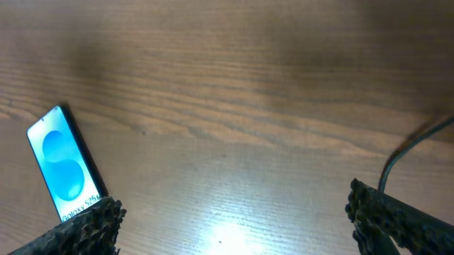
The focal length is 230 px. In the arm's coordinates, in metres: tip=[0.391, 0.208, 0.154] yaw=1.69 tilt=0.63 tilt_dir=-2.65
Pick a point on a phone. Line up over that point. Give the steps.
Phone: pixel (74, 183)
Going straight down, the gripper lands at: (263, 180)
Gap right in the picture: about -0.245 m
Gap up in the picture: about -0.012 m
Picture right, in the arm's axes = (cos(yaw), sin(yaw)) = (cos(1.69), sin(1.69)) = (-0.119, 0.993)
Picture up, in the arm's axes = (-sin(yaw), cos(yaw)) = (-0.993, -0.119)
Move = gap right * picture right + gap up * picture up = -0.245 * (-0.119, 0.993) + (-0.012) * (-0.993, -0.119) = (0.041, -0.242) m
New position = tip + move = (0.391, 0.208) + (0.041, -0.242) = (0.432, -0.034) m
Length of the move = sqrt(0.041^2 + (-0.242)^2) = 0.245 m
Lined up before the move (within 0.02 m)? 0.245 >= 0.02, so no
